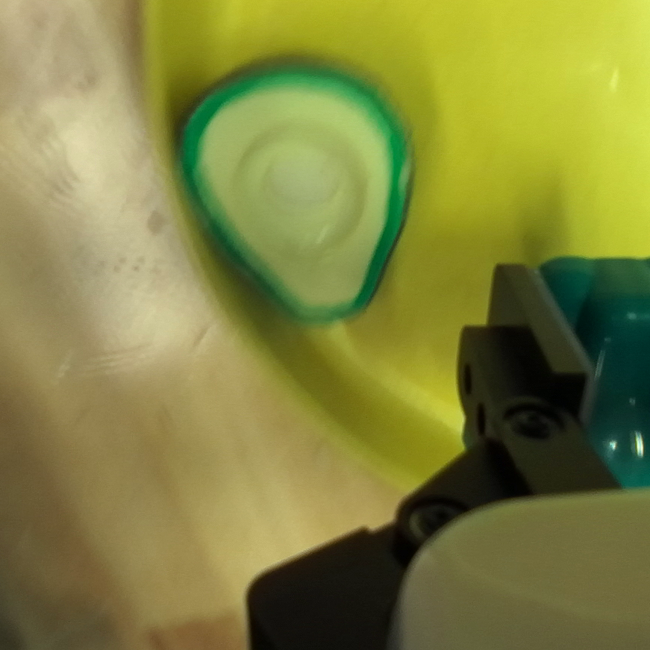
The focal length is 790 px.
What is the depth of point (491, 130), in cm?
18.6
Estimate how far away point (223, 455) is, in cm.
24.0
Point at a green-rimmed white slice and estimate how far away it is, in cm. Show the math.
Position in the image: (294, 136)
Edges: (217, 87), (387, 257)
Size in pixels = √((387 - 217)² + (257 - 87)²) = 240 px
Real size ≈ 5.3 cm
Depth = focal length · real size / size in pixels = 790 · 5.3 / 240 = 17.4 cm
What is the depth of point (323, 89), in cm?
15.9
